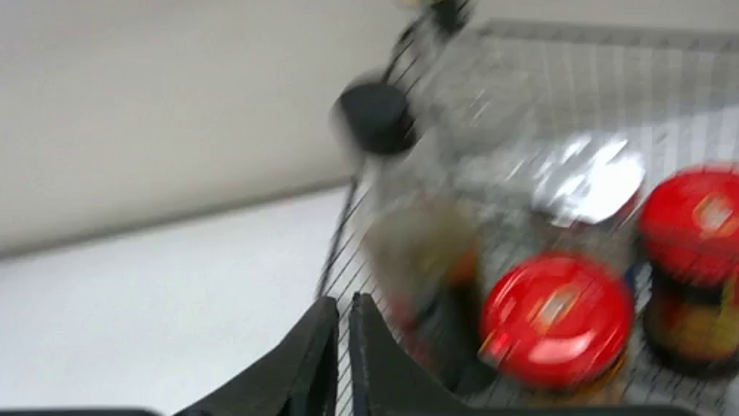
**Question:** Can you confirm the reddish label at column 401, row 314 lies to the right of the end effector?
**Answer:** Yes

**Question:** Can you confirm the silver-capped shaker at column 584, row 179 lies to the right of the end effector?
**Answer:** Yes

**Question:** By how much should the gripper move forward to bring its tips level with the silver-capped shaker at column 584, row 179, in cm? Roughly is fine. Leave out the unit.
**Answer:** 13

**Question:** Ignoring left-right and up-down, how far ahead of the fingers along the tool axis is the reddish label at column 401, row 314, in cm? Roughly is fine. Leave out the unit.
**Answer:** 7

